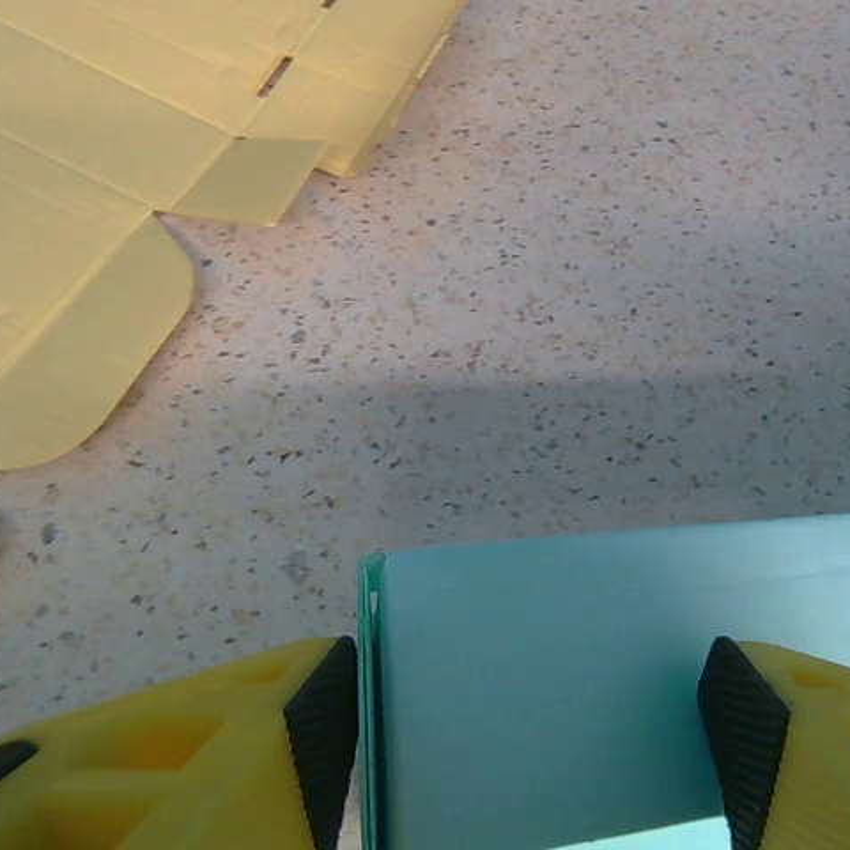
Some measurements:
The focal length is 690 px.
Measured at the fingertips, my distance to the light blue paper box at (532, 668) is 0.1in.
